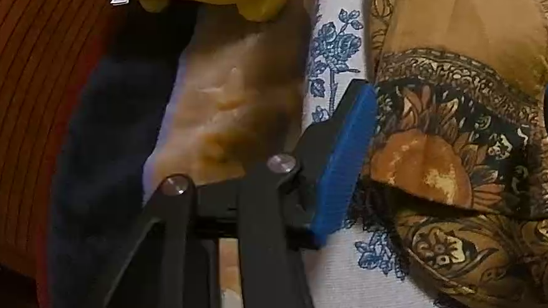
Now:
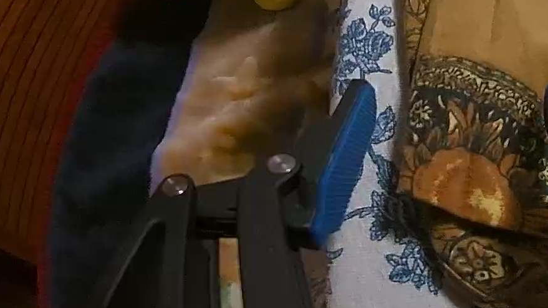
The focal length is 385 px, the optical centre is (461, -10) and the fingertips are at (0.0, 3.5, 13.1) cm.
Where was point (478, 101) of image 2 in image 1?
[434, 83]
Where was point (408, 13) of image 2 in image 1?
[374, 16]
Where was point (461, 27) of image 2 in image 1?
[422, 25]
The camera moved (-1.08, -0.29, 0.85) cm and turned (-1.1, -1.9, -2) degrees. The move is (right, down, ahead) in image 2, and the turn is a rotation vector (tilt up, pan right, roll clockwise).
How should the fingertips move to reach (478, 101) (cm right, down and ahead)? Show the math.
Same point in image 1: (434, 83)
Lens distortion: small
Without the rotation = (434, 83) rotated by (1.1, 1.9, 2) degrees = (444, 74)
Disparity in x = 444 - 478 = -34 px
Pixels from centre = 444 - 461 = -17 px
Depth = (focal length * move right - pixels from centre * move ahead) / disparity = (385 * (-1.08) - (-17) * 0.85) / (-34) = (-415.8 - (-14.45)) / (-34) = -401.35 / (-34) = 11.8 cm
Right of the camera = (x - centre x) * depth / focal length = (478 - 461) * 11.8 / 385 = 0.5 cm
Down from the camera = (y - centre y) * depth / focal length = (101 - (-10)) * 11.8 / 385 = 3.4 cm
From the fingertips = (right, down, depth) - fingertips = (0.5, 3.4, 11.8) - (0.0, 3.5, 13.1) = (0.5, -0.1, -1.3) cm
Between the fingers? yes
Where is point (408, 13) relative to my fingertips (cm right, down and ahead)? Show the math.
Same point in image 1: (374, 16)
Lens distortion: too large to triangulate
Depth by eye ≈ 15.2 cm
Right of the camera = (x - centre x) * depth / focal length = (408 - 461) * 15.2 / 385 = -2.1 cm
Down from the camera = (y - centre y) * depth / focal length = (13 - (-10)) * 15.2 / 385 = 0.9 cm
From the fingertips = (right, down, depth) - fingertips = (-2.1, 0.9, 15.2) - (0.0, 3.5, 13.1) = (-2.1, -2.6, 2.1) cm
Between the fingers? no
